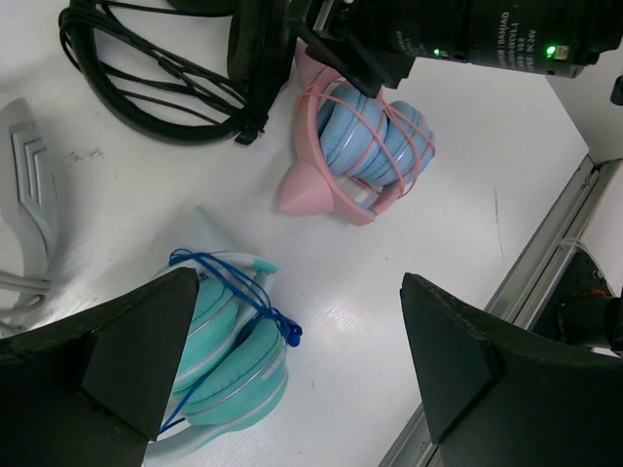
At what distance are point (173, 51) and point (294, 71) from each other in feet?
0.378

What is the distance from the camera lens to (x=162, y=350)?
12.0cm

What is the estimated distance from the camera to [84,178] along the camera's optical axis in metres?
0.295

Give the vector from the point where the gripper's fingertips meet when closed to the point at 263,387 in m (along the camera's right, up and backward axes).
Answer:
(-0.027, -0.087, -0.112)

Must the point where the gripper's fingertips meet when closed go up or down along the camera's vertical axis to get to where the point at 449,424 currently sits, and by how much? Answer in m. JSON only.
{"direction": "down", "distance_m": 0.031}

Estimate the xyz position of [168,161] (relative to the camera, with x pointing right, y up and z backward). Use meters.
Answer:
(-0.121, 0.064, -0.323)

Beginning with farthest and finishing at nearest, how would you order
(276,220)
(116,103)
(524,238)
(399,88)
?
(524,238) > (399,88) > (276,220) > (116,103)

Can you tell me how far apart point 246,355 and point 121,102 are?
208 millimetres

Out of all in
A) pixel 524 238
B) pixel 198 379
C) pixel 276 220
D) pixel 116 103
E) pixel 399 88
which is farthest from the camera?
pixel 524 238

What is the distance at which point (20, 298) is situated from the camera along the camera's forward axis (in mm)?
221

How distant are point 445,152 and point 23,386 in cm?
46.1

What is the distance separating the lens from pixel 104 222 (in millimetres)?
298

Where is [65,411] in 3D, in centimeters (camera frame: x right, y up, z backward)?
(-4.8, -3.4, -7.4)

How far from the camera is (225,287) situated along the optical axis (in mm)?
267

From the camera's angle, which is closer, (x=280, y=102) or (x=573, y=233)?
(x=280, y=102)

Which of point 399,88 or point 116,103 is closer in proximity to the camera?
point 116,103

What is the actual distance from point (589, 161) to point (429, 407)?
0.663 m

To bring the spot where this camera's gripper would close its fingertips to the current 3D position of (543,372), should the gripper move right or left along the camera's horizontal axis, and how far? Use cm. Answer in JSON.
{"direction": "right", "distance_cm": 4.2}

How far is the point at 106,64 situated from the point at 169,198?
0.391 ft

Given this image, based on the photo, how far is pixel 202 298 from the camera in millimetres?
252

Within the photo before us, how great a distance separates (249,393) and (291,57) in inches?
10.91

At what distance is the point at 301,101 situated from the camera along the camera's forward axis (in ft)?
1.106

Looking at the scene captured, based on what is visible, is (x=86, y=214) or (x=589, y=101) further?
(x=589, y=101)

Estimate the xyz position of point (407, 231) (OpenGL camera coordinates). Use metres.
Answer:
(0.105, 0.006, -0.418)

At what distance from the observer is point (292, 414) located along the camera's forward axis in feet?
1.122

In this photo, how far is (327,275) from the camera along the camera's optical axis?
1.223ft

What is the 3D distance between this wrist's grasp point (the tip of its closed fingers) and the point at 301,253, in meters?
0.214
